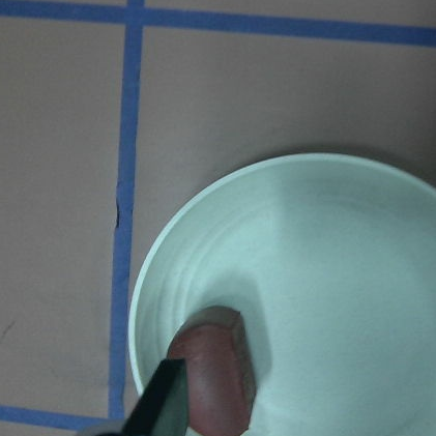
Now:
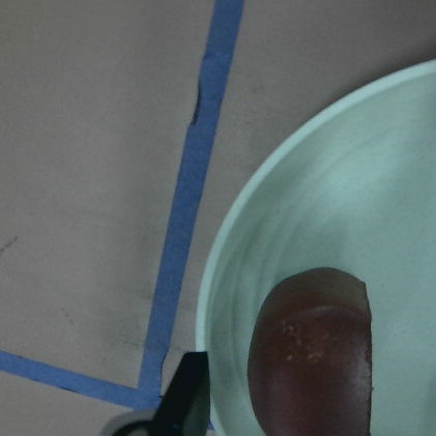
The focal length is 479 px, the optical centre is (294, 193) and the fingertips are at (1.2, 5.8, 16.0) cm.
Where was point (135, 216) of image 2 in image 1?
[89, 294]
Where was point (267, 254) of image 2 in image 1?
[175, 303]
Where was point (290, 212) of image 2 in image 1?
[185, 273]
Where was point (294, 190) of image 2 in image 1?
[183, 257]
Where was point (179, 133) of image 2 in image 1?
[109, 234]
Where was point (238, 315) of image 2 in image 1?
[162, 347]
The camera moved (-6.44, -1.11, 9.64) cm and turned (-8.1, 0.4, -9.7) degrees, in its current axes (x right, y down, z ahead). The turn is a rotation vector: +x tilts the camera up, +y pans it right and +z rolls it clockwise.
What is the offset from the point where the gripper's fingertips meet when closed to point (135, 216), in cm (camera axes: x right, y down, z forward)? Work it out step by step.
In image 1: (89, 294)
Lens distortion: small
With the camera's turn undone = (89, 294) rotated by (8.1, -0.4, 9.7) degrees = (80, 190)
Parallax in x = 80 - 135 = -55 px
Pixels from centre = 80 - 294 = -214 px
Depth = (focal length * move right - pixels from centre * move ahead) / parallax = (479 * (-6.44) - (-214) * 9.64) / (-55) = (-3084.76 - (-2062.96)) / (-55) = -1021.8 / (-55) = 18.6 cm
Right of the camera = (x - centre x) * depth / focal length = (135 - 294) * 18.6 / 479 = -6.2 cm
Down from the camera = (y - centre y) * depth / focal length = (216 - 193) * 18.6 / 479 = 0.9 cm
Offset = (right, down, depth) - fingertips = (-6.2, 0.9, 18.6) - (1.2, 5.8, 16.0) = (-7.4, -4.9, 2.6) cm
Between the fingers? no
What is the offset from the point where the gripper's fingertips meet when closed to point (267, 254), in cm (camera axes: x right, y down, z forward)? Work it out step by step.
In image 1: (175, 303)
Lens distortion: small
With the camera's turn undone = (175, 303) rotated by (8.1, -0.4, 9.7) degrees = (163, 213)
Parallax in x = 163 - 267 = -104 px
Pixels from centre = 163 - 294 = -131 px
Depth = (focal length * move right - pixels from centre * move ahead) / parallax = (479 * (-6.44) - (-131) * 9.64) / (-104) = (-3084.76 - (-1262.84)) / (-104) = -1821.92 / (-104) = 17.5 cm
Right of the camera = (x - centre x) * depth / focal length = (267 - 294) * 17.5 / 479 = -1.0 cm
Down from the camera = (y - centre y) * depth / focal length = (254 - 193) * 17.5 / 479 = 2.2 cm
Offset = (right, down, depth) - fingertips = (-1.0, 2.2, 17.5) - (1.2, 5.8, 16.0) = (-2.2, -3.6, 1.5) cm
Between the fingers? no
